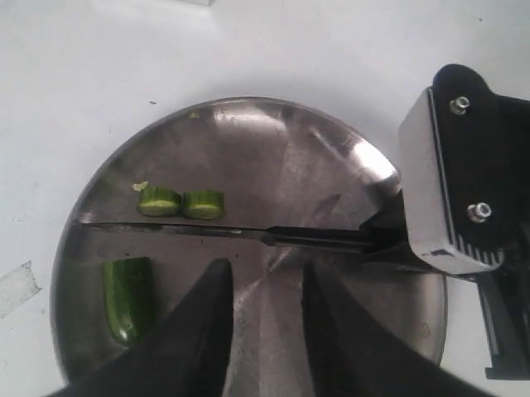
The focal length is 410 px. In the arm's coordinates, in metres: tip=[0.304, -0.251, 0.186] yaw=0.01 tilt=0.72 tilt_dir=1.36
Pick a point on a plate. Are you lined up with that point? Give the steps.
Plate: at (290, 165)
Spot straight below the gripper: (219, 308)
Offset right in the image ≈ 0.049 m
Offset up in the image ≈ 0.104 m
Image right, in the arm's axes = (cos(yaw), sin(yaw)) = (cos(0.01), sin(0.01)) = (1.000, 0.010)
Image up, in the arm's axes = (-sin(yaw), cos(yaw)) = (-0.010, 1.000)
Move = offset right × image right + offset up × image up = 0.049 × (1.000, 0.010) + 0.104 × (-0.010, 1.000) = (0.048, 0.104) m
New position = tip + move = (0.304, -0.251) + (0.048, 0.104) = (0.352, -0.147) m
Length of the move = √(0.048² + 0.104²) = 0.115 m
Lined up (within 0.02 m)? 0.115 ≥ 0.02, so no
